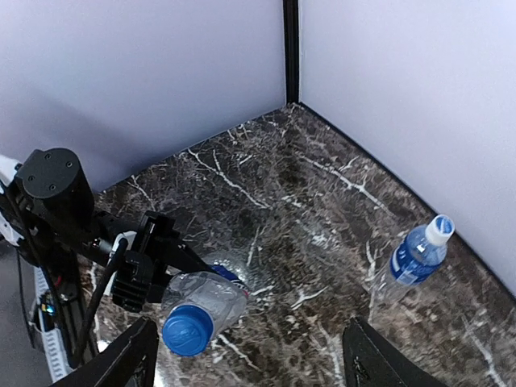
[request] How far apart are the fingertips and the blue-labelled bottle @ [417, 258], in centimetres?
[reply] I estimate 28.8 cm.
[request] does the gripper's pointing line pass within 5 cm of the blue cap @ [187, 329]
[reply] No.
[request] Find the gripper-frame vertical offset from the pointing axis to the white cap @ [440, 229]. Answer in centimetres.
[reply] Go 6.2 cm down.
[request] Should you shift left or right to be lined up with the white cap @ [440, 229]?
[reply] It's right for the white cap @ [440, 229].
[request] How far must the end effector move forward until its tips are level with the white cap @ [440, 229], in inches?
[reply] 6.2 in.
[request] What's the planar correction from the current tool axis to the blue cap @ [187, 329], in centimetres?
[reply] Move 3.9 cm left and 5.3 cm down.
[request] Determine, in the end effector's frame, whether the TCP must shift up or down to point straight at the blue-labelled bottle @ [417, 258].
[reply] Go down.
